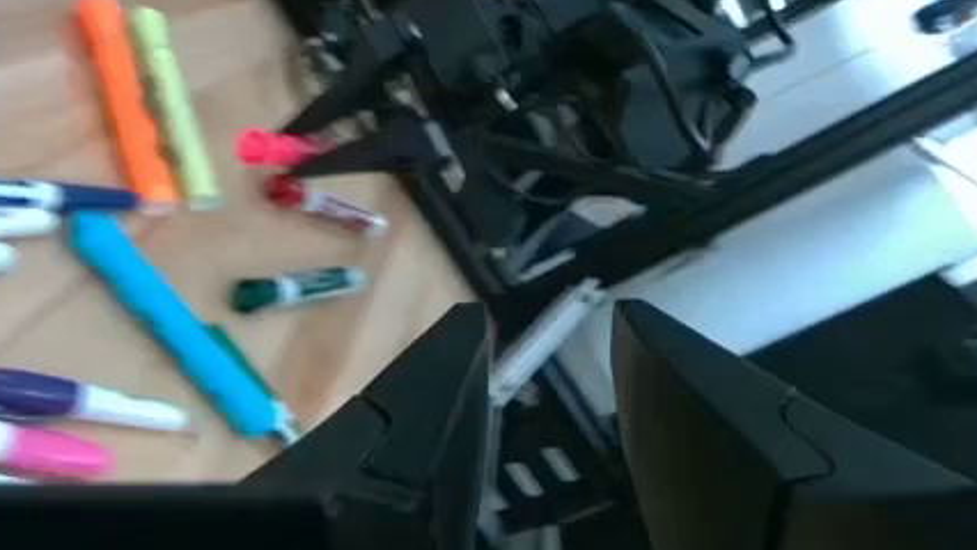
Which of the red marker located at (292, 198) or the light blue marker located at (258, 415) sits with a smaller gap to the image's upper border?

the red marker

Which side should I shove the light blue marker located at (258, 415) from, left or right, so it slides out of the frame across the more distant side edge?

left

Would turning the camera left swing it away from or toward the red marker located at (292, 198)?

toward

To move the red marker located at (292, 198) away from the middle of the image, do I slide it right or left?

left

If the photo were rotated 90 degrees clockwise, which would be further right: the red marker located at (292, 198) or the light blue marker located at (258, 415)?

the red marker

